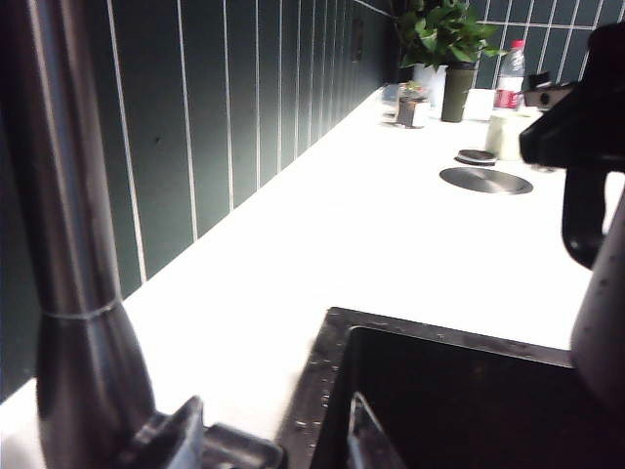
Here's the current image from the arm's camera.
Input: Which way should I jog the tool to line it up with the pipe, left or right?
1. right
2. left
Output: 2
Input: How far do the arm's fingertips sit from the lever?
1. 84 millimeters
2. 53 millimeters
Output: 1
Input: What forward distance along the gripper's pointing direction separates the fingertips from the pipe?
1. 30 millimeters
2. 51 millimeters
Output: 2
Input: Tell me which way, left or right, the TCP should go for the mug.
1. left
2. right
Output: 2
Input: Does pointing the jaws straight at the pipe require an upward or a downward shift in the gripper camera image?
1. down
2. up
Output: 2
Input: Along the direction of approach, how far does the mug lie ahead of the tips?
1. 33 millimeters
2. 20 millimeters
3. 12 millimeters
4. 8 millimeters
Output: 1
